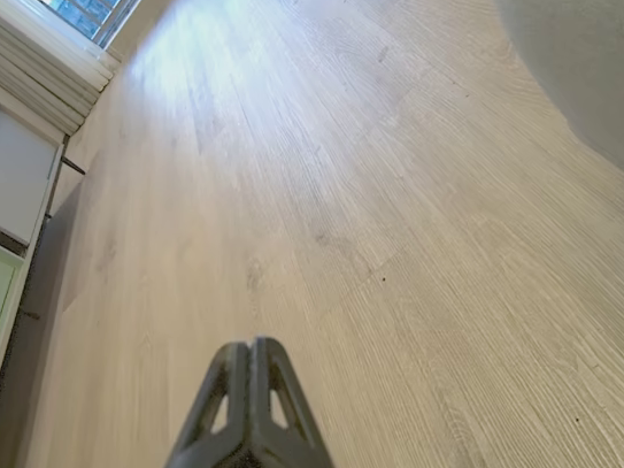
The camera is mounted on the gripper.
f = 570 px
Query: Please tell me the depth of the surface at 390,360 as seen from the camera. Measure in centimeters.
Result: 72.9 cm
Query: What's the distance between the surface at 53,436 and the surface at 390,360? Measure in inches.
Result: 41.4 in
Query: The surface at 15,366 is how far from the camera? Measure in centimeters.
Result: 195.0 cm
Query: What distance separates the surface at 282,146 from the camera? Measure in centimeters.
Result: 129.7 cm
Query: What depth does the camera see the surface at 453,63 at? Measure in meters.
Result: 0.990 m
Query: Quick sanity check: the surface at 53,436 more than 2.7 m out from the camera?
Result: no
